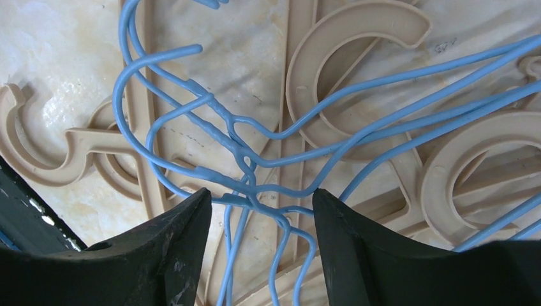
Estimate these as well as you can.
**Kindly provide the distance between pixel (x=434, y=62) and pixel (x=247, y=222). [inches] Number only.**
6.0

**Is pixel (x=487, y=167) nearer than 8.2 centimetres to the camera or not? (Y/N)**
N

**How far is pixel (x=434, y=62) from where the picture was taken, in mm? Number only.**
141

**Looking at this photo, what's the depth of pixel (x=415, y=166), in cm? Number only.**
15.4

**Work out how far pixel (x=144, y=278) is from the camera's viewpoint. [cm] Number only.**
6.7

